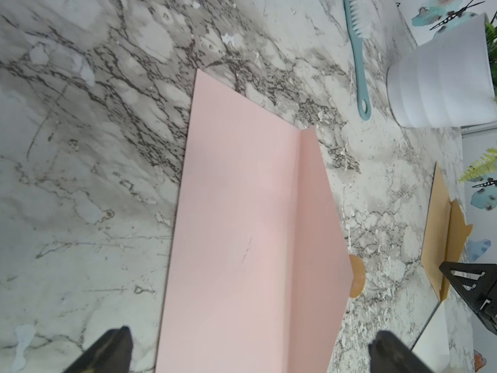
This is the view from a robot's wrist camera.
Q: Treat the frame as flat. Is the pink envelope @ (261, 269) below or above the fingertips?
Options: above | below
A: above
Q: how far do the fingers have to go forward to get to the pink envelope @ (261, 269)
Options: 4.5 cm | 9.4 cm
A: 9.4 cm
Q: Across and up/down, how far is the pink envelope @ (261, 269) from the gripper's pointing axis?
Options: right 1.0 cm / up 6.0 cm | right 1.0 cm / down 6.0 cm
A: right 1.0 cm / down 6.0 cm
